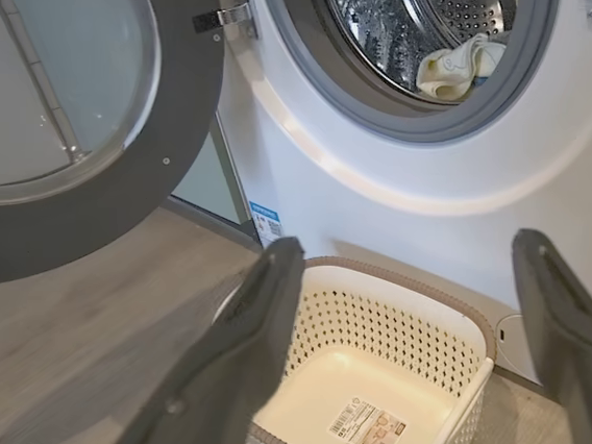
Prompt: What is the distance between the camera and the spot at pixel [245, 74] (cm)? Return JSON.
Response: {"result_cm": 63.8}

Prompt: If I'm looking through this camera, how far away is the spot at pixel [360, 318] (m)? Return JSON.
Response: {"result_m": 0.678}

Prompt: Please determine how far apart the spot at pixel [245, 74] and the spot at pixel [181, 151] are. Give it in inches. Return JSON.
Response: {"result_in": 5.0}

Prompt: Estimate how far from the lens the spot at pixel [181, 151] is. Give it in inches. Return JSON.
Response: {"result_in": 23.6}

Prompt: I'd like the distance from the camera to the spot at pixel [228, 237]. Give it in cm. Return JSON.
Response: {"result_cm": 103.9}

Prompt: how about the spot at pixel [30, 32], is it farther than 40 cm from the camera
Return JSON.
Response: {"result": true}

